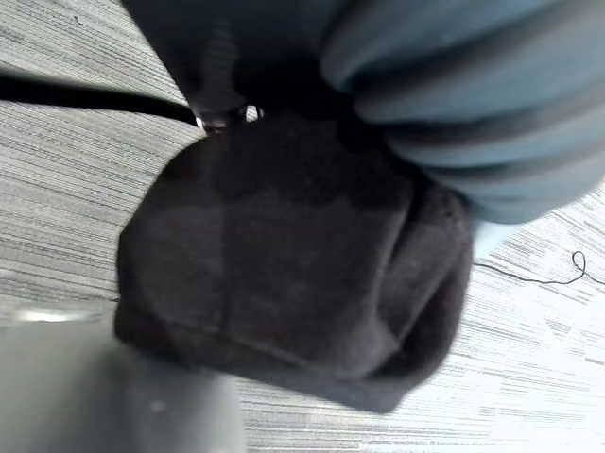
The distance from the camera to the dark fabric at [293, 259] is 8.1cm.
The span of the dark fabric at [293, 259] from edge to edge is 10.1cm.
